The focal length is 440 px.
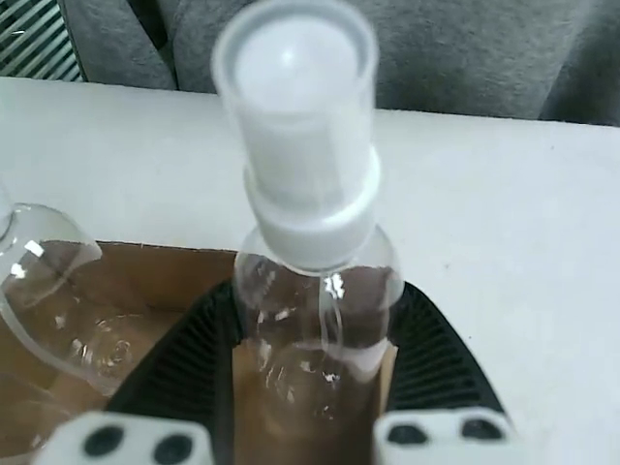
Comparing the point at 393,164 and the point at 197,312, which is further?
the point at 393,164

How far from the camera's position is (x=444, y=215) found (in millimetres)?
259

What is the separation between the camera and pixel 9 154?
29.8 centimetres

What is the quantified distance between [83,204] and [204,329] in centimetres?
20.2

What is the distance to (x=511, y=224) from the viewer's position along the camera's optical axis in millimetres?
253

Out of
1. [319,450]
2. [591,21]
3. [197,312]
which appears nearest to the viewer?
[197,312]

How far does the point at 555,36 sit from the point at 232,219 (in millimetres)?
236

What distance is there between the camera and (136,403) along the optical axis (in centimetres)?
8.1

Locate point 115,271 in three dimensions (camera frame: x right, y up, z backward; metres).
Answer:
(-0.092, -0.017, -0.194)

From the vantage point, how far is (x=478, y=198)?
26.6 centimetres

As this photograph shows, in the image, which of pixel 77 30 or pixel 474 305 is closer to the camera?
pixel 474 305

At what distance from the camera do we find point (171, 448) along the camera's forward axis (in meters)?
0.07

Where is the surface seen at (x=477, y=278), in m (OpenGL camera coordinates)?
(0.082, -0.024, -0.233)

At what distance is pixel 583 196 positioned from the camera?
264 mm

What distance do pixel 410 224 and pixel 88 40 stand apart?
301mm

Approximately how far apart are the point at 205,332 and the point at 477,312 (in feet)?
0.51

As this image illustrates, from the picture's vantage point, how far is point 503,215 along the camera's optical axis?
257mm

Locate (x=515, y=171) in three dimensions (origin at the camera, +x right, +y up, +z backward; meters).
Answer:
(0.122, 0.039, -0.278)

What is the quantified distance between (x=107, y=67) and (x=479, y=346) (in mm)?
361

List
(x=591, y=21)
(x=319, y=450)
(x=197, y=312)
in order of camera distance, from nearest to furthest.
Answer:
(x=197, y=312) < (x=319, y=450) < (x=591, y=21)

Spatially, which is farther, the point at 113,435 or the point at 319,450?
the point at 319,450

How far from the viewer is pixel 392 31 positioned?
30.6 cm

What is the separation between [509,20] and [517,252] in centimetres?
15.1
